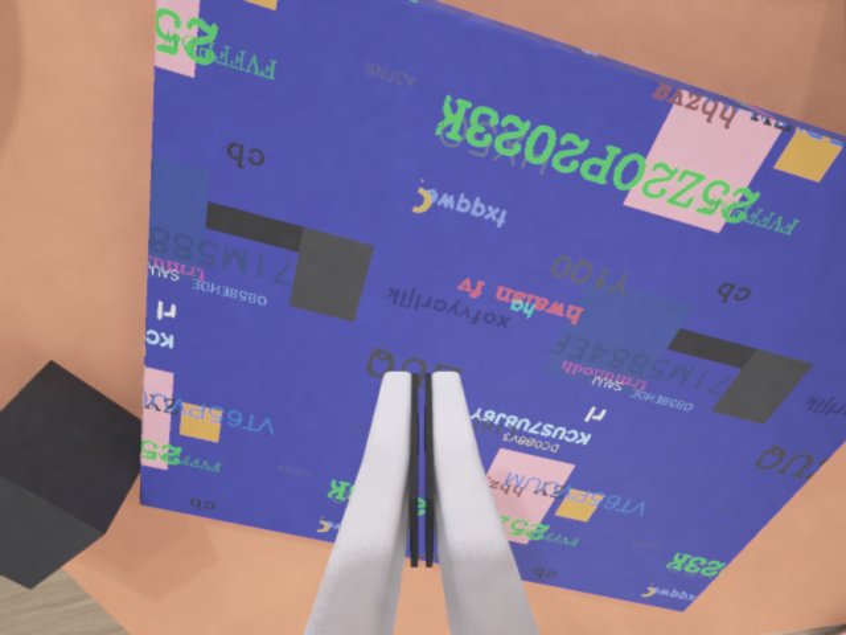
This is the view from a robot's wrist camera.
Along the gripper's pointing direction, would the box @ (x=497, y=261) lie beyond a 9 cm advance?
No.

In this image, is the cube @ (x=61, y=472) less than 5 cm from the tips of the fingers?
No.

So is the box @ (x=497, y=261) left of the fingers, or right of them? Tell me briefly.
Right!

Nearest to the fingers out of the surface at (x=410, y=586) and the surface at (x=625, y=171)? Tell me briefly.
The surface at (x=625, y=171).

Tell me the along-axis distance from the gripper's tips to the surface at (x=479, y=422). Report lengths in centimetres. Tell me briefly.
About 4 cm, forward only.

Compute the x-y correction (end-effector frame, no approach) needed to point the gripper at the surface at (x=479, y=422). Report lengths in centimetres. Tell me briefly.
Just 2 cm to the right and 4 cm down.

